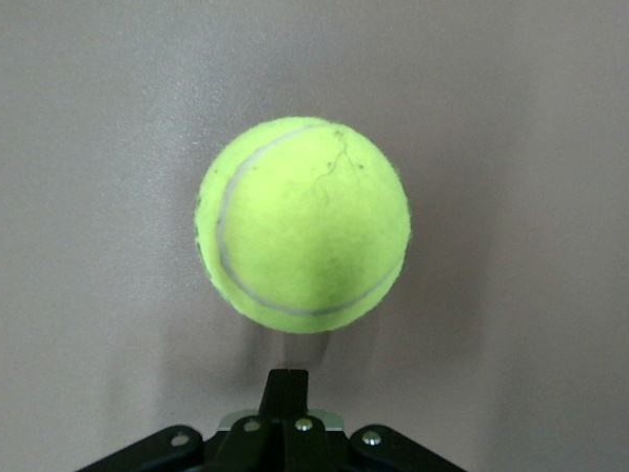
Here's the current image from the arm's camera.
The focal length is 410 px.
At what distance from the camera does pixel x=312, y=408 appear?
16.5 cm
How much distance separates the camera from pixel x=312, y=200?
9.9 cm
So how far away from us is pixel x=270, y=93 in this picture?
15.1 cm
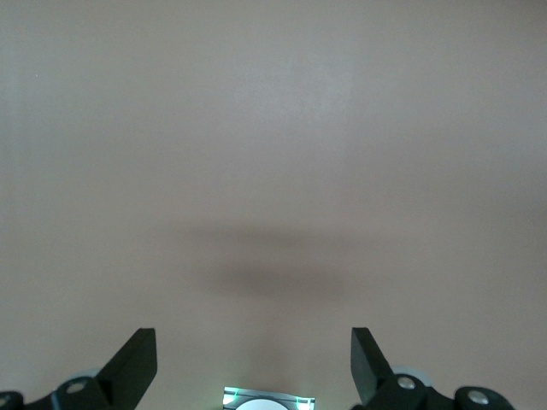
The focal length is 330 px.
At what distance from the camera does pixel x=444, y=366 appear?
64.5 cm
How much distance separates the camera from pixel x=55, y=294?
64.3 cm
So how far away from us is pixel x=426, y=229 in this picture?
60.0 cm
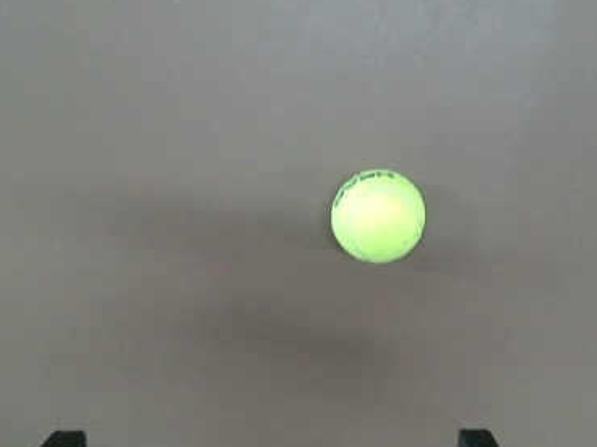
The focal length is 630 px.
At what distance from the camera does pixel x=419, y=284 appear?
50.4 cm
How much distance separates the camera from pixel x=322, y=93?
46.9 cm
So how far away from us is pixel x=169, y=261 in this picture?
50.8 cm
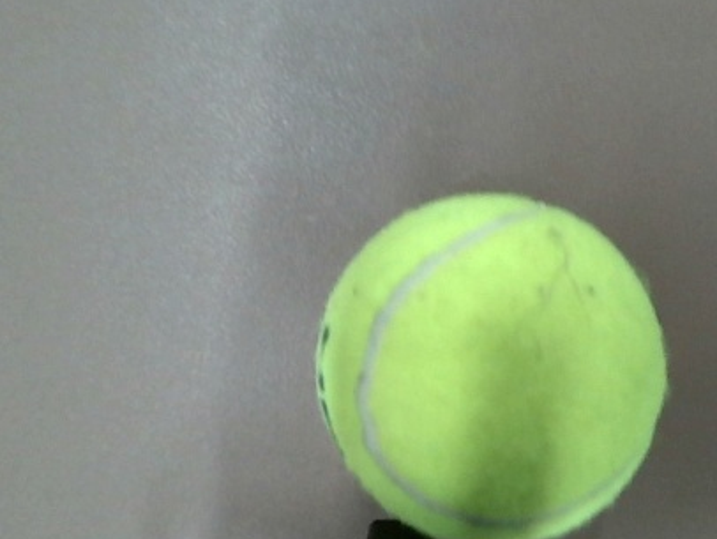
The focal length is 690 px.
At what distance from the camera does pixel x=308, y=458 appear?
16.2 cm
How much distance separates the camera from pixel x=347, y=170?
15.7 cm
So how far away from us is pixel x=237, y=103 in this picture?
15.8 cm
